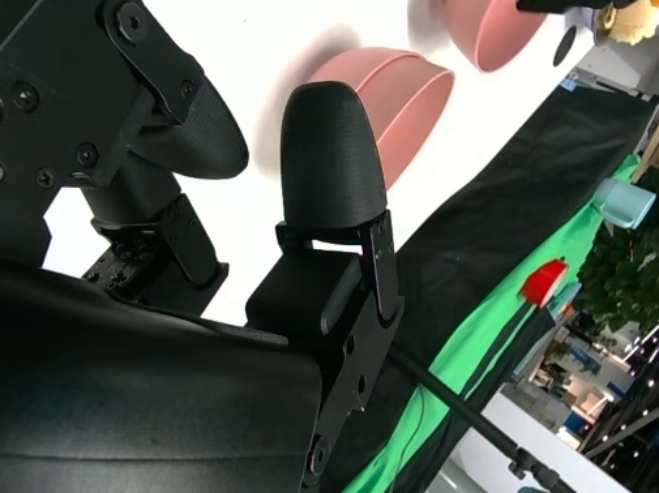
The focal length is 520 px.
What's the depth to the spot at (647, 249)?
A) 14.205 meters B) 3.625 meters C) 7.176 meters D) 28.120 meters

B

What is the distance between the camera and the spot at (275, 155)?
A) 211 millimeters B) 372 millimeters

B

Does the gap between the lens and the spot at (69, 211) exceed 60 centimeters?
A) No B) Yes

A

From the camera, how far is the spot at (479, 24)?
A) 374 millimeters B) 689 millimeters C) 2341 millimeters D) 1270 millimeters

A

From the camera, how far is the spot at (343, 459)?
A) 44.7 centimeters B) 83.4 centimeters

B

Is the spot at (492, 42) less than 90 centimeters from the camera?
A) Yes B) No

A

